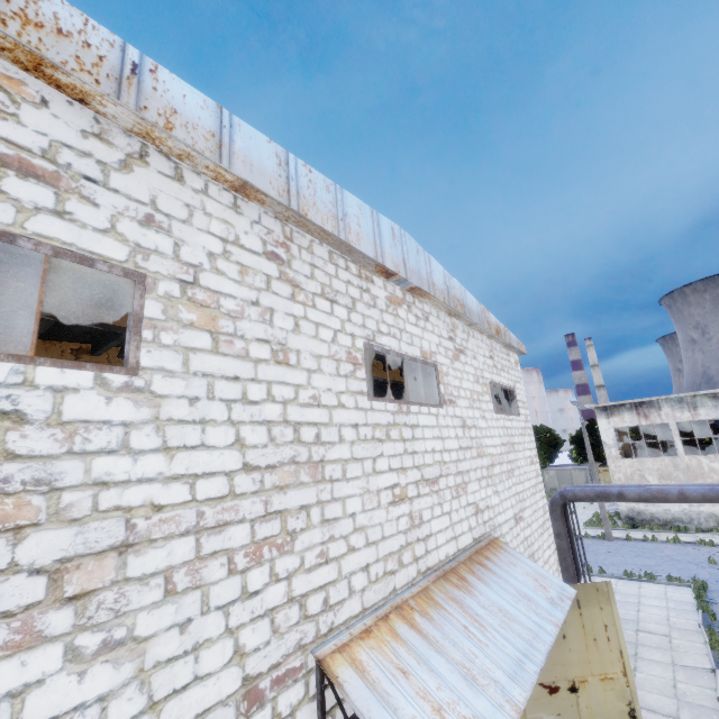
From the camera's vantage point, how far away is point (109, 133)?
3617mm

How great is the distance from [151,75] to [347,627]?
6.80 metres

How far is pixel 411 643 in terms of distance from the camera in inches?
186

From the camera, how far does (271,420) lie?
4398 millimetres

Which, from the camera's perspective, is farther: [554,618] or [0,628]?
[554,618]

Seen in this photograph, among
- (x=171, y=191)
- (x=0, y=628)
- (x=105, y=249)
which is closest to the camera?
(x=0, y=628)

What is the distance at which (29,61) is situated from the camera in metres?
3.07

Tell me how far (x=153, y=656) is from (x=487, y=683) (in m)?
4.02

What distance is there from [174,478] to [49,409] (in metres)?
1.15

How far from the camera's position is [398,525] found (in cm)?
595

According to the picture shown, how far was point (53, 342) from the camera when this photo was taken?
10.3 m

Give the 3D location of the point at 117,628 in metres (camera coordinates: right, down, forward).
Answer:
(-1.89, 2.10, 2.81)

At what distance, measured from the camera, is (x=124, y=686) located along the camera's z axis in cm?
277

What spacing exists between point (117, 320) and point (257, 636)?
666cm

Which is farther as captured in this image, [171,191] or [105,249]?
[171,191]

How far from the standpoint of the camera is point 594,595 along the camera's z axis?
27.0 feet

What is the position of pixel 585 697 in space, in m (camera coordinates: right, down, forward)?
(4.87, 7.26, 7.73)

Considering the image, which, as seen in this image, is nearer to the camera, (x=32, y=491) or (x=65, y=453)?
(x=32, y=491)

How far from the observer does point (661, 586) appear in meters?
17.9

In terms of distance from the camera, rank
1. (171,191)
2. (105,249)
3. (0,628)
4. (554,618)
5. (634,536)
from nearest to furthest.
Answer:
(0,628), (105,249), (171,191), (554,618), (634,536)

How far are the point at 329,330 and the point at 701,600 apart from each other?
67.3 feet

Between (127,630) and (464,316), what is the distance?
9205mm

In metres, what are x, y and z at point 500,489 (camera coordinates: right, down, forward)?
(3.92, 3.60, 9.98)
